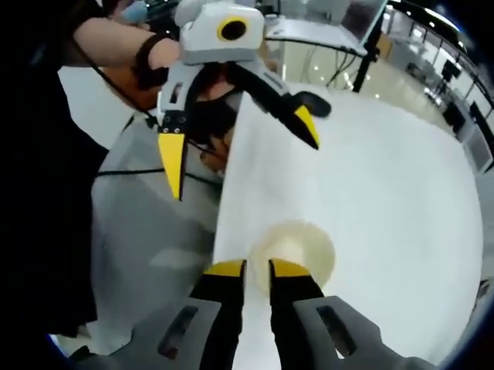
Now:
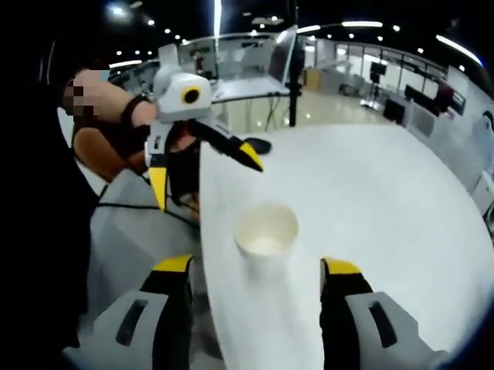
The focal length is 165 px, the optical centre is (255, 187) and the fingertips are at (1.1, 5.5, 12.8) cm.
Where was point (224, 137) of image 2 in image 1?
[275, 93]
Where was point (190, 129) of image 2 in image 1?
[228, 75]
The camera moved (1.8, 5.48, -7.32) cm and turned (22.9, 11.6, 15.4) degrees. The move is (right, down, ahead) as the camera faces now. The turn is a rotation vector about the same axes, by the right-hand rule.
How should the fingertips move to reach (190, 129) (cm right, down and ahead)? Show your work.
Match in image 1: (228, 75)
Lens distortion: too large to triangulate
Depth by eye ~ 22.8 cm
Right of the camera ~ -10.0 cm
Down from the camera ~ -8.9 cm
From the fingertips = (right, down, depth) - fingertips = (-10.0, -8.9, 22.8) - (1.1, 5.5, 12.8) = (-11.1, -14.4, 10.0) cm
If I closed now, would that point be between the fingertips? no
